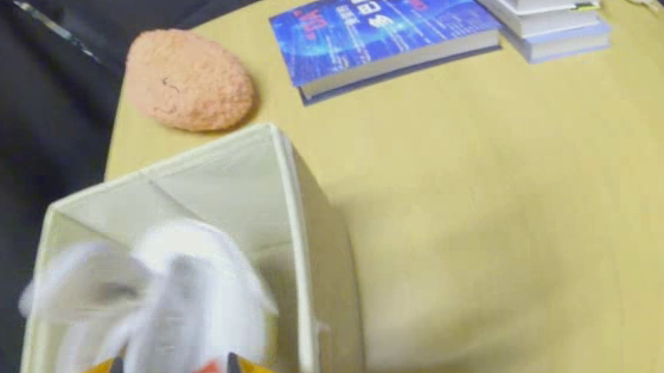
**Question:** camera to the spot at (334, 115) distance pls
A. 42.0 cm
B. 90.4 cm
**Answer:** A. 42.0 cm

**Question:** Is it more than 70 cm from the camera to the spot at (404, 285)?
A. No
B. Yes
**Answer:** A. No

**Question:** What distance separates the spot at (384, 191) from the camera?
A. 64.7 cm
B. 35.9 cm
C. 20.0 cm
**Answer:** B. 35.9 cm

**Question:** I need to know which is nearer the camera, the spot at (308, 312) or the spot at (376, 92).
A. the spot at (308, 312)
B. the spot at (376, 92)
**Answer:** A. the spot at (308, 312)

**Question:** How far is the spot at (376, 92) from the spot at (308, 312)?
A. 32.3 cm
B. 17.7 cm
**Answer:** A. 32.3 cm

